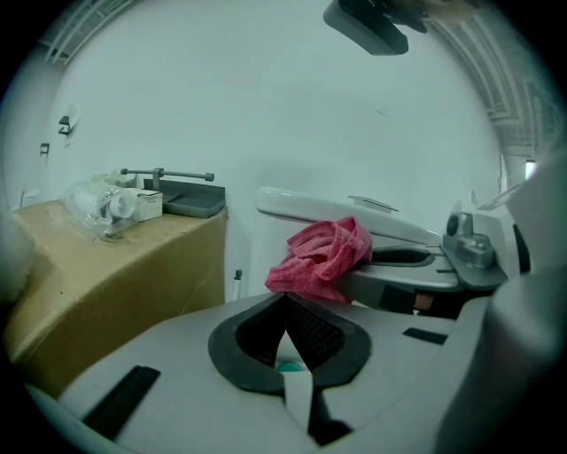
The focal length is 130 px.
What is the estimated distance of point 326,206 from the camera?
0.447ft

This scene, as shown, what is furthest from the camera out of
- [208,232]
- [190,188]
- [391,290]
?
[190,188]

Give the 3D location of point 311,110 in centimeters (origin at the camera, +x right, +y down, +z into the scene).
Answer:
(7.2, -31.1, 29.0)

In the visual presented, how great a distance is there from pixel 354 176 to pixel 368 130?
0.156 m

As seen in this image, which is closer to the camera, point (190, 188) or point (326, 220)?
point (326, 220)

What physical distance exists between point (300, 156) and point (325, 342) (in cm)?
35.8

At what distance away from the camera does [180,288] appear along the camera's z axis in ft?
0.514

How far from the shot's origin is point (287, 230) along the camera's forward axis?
14.6cm

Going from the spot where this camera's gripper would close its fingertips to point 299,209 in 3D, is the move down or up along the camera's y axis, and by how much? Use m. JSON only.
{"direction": "up", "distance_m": 0.070}

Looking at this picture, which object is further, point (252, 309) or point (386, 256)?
point (386, 256)

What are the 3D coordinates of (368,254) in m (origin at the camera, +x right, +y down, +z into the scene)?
(0.082, 0.028, 0.118)

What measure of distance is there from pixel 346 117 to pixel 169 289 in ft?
1.755

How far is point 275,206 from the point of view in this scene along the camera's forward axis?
134 mm

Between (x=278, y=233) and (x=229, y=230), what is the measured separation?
0.253 metres

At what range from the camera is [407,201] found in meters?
0.371

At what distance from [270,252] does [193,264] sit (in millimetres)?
146

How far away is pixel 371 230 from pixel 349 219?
0.141ft

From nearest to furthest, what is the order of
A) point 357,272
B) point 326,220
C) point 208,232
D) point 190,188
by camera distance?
1. point 357,272
2. point 326,220
3. point 208,232
4. point 190,188

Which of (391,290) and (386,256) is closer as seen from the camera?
(391,290)

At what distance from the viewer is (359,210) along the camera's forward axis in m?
0.141

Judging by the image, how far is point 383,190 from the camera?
0.355m

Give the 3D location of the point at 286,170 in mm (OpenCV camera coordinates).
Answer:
(5, -141, 326)

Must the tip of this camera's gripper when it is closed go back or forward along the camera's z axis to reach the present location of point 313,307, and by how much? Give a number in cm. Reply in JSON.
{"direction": "back", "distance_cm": 3.0}

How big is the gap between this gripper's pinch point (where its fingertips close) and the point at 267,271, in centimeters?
5.7

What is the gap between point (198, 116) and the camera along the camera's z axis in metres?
0.270

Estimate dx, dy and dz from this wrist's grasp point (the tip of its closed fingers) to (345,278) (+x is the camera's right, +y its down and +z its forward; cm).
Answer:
(4.8, -0.5, 0.2)

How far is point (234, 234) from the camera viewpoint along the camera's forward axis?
356 mm
